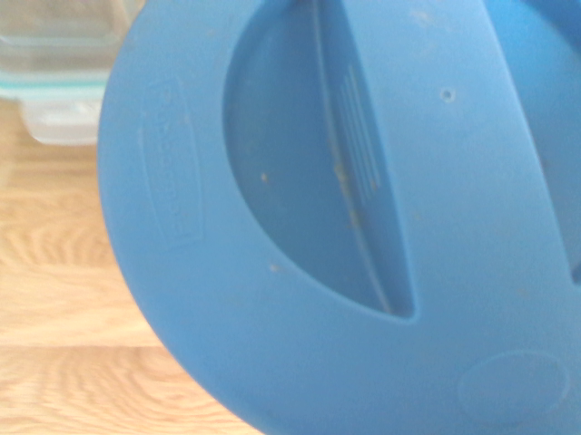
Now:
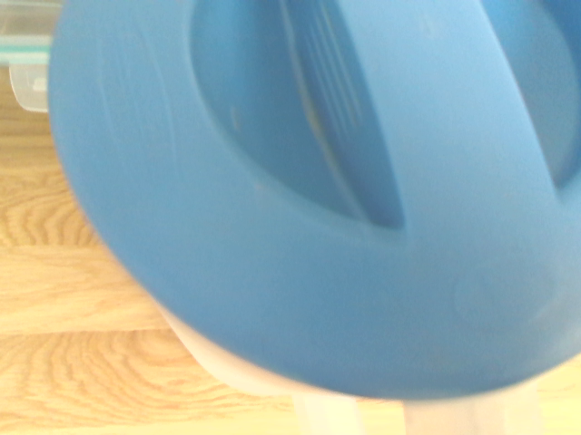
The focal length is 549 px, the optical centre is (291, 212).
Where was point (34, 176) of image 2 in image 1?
[53, 199]
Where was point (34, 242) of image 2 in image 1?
[52, 261]
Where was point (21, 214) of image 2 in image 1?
[41, 235]
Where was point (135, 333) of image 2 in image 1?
[139, 350]
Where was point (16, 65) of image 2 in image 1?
[32, 102]
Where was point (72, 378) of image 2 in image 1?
[82, 388]
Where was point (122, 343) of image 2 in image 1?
[127, 358]
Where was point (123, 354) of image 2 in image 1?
[128, 369]
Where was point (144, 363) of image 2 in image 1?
[147, 378]
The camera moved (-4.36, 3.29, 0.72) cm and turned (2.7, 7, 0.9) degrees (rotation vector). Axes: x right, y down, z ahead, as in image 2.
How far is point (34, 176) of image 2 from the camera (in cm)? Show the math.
Same point in image 1: (53, 199)
Lens distortion: small
Without the rotation = (53, 199) rotated by (-2.7, -7, -0.9) degrees = (-32, 229)
Shift in x = -32 - 34 = -66 px
Pixels from centre = -32 - 291 = -323 px
Depth = (focal length · move right - pixels from centre · move ahead) / shift = (549 · (-4.36) - (-323) · 0.72) / (-66) = (-2393.64 - (-232.56)) / (-66) = -2161.08 / (-66) = 32.7 cm
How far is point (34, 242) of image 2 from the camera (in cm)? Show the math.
Same point in image 1: (52, 261)
Lens distortion: small
Without the rotation = (52, 261) rotated by (-2.7, -7, -0.9) degrees = (-33, 296)
Shift in x = -33 - 34 = -67 px
Pixels from centre = -33 - 291 = -324 px
Depth = (focal length · move right - pixels from centre · move ahead) / shift = (549 · (-4.36) - (-324) · 0.72) / (-67) = (-2393.64 - (-233.28)) / (-67) = -2160.36 / (-67) = 32.2 cm
